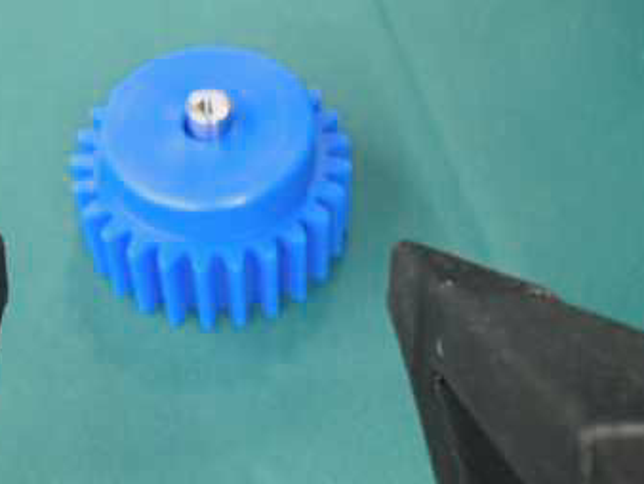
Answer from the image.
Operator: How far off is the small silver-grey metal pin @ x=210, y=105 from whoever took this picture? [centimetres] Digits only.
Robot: 33.4
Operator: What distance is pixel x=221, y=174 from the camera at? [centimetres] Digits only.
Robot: 32.6
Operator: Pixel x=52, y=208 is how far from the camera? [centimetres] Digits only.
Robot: 37.4
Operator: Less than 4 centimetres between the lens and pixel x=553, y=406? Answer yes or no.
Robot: No
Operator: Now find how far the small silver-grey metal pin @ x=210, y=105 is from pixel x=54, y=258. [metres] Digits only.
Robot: 0.071
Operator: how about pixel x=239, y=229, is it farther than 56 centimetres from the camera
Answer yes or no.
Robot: No
